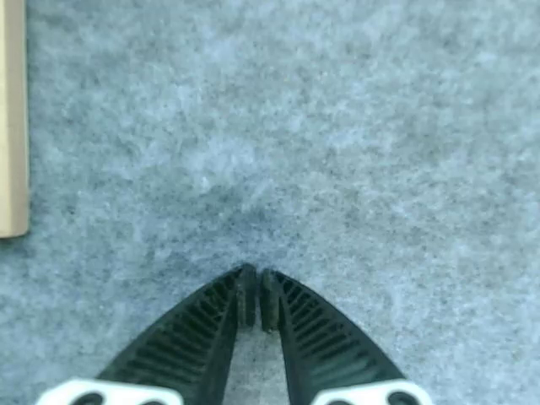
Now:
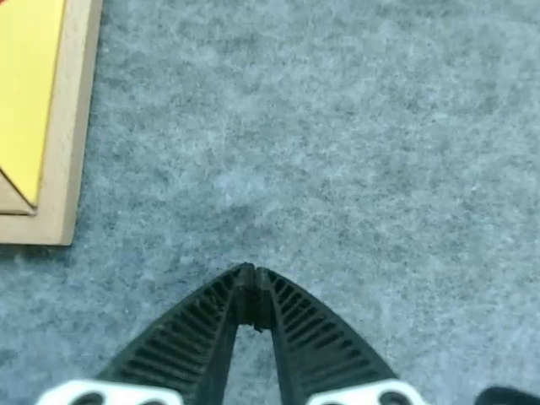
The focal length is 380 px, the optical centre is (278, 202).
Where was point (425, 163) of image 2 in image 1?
[461, 123]
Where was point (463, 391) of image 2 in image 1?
[478, 384]
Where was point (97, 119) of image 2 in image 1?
[38, 71]
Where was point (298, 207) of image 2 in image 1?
[296, 185]
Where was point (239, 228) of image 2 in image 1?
[223, 213]
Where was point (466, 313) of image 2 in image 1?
[490, 303]
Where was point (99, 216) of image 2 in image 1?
[56, 198]
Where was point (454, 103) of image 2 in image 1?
[506, 39]
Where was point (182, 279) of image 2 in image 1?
[161, 272]
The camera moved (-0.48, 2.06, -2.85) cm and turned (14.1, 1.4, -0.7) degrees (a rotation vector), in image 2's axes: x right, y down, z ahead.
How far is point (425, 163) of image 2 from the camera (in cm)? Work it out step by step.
In image 1: (461, 123)
Lens distortion: small
Corrected for the turn = (461, 123) rotated by (-14.1, -1.4, 0.7) degrees = (447, 220)
Disparity in y = 220 - 163 = 57 px
Pixels from centre = 220 - 202 = 18 px
Depth = (focal length × move down - pixels from centre × move ahead) / disparity = (380 × 2.06 - 18 × (-2.85)) / 57 = (782.8 - (-51.3)) / 57 = 834.1 / 57 = 14.6 cm
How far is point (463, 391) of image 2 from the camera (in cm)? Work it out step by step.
In image 1: (478, 384)
Lens distortion: small
Corrected for the turn = (478, 384) rotated by (-14.1, -1.4, 0.7) degrees = (496, 517)
Disparity in y = 517 - 391 = 126 px
Pixels from centre = 517 - 202 = 315 px
Depth = (focal length × move down - pixels from centre × move ahead) / disparity = (380 × 2.06 - 315 × (-2.85)) / 126 = (782.8 - (-897.75)) / 126 = 1680.55 / 126 = 13.3 cm
